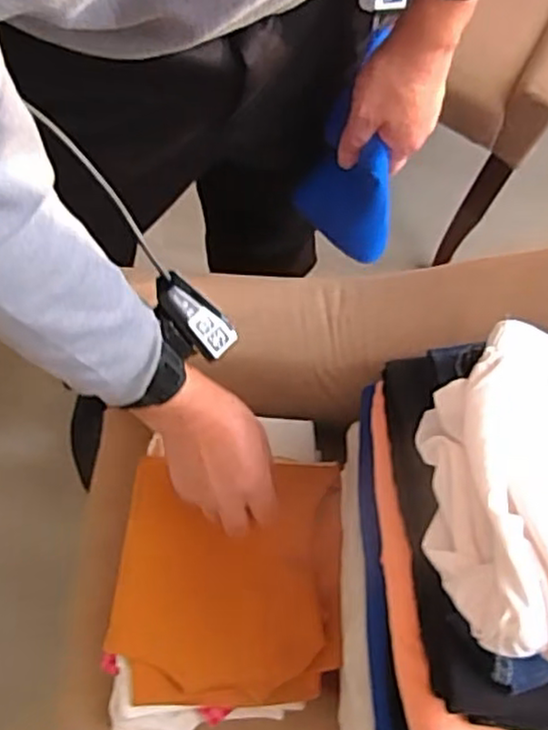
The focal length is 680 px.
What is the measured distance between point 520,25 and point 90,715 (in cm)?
103.8

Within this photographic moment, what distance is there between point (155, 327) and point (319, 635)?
0.329 metres

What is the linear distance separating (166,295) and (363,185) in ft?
0.759

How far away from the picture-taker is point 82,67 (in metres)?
0.564

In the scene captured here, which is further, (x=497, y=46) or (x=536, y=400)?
(x=497, y=46)

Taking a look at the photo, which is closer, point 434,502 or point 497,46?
point 434,502

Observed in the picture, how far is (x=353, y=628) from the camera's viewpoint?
567 millimetres

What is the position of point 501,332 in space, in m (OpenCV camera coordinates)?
(0.158, -0.019, 0.480)

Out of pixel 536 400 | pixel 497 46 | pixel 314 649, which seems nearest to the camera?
pixel 536 400

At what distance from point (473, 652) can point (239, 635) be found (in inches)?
10.88

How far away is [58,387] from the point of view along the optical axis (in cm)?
121.9

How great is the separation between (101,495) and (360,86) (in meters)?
0.514

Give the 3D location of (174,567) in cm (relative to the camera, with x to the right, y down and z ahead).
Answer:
(-9.6, 20.1, 64.6)

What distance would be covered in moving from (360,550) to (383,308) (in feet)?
0.738

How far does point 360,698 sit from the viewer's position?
53.8cm

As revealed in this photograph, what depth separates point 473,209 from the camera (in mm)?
1174

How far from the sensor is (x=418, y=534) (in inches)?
18.72

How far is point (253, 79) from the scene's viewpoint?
519 mm

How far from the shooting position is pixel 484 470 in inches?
16.40

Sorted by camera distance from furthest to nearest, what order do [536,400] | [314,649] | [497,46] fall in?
[497,46] → [314,649] → [536,400]

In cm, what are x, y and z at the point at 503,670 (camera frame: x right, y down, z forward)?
(13.9, 18.6, 39.5)

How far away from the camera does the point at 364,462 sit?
589mm

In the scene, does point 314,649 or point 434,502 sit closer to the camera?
point 434,502
